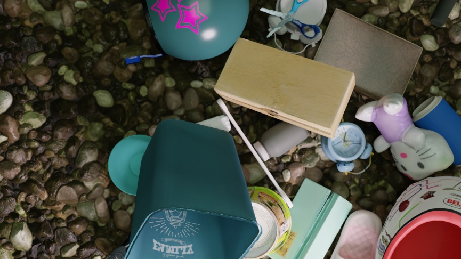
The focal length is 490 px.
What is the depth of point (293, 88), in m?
0.920
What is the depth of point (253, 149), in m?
1.020
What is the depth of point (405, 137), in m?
0.962
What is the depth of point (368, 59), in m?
1.032
